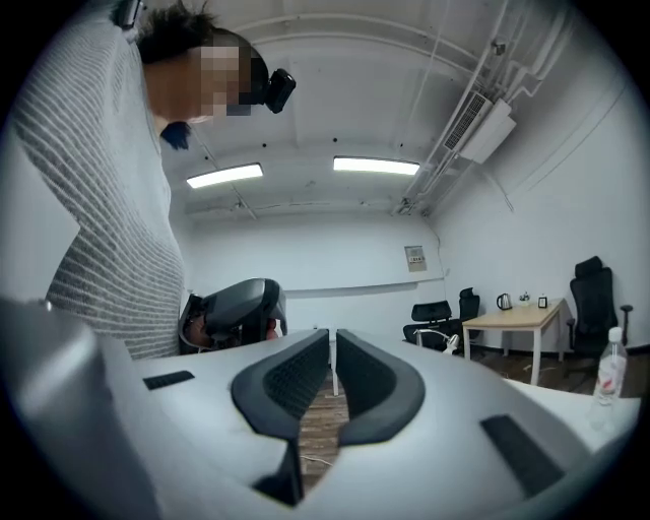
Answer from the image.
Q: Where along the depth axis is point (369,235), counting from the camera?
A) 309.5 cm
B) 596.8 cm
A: A
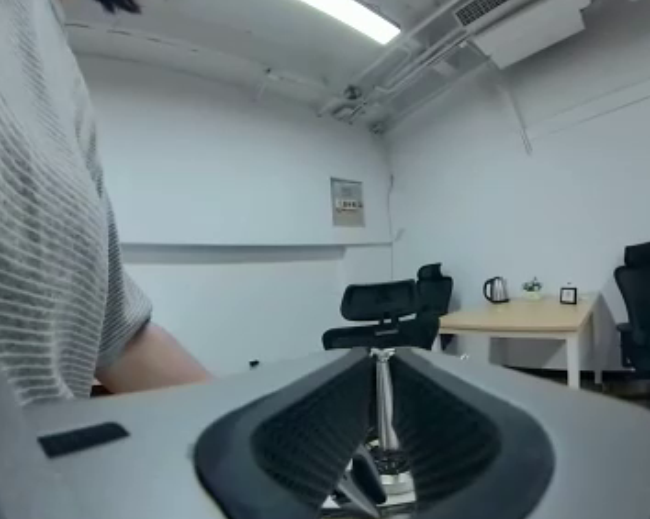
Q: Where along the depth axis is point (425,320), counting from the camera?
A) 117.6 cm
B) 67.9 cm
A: A
